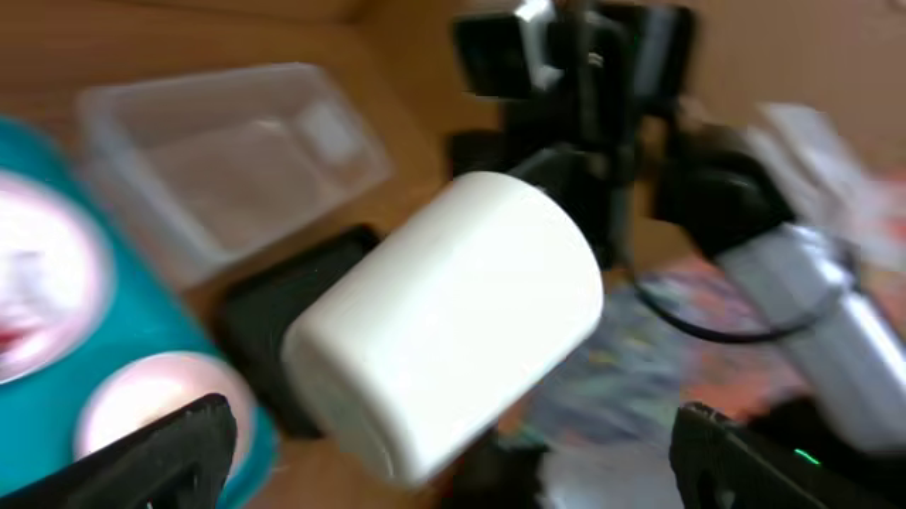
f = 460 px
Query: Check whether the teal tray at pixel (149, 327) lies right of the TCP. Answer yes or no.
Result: No.
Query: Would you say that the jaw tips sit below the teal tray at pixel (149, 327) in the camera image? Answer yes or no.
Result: Yes.
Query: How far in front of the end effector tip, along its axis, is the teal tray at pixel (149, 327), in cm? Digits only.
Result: 27.8
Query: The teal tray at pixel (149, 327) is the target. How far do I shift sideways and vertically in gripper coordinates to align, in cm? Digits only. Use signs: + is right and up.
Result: [-28.2, -17.3]
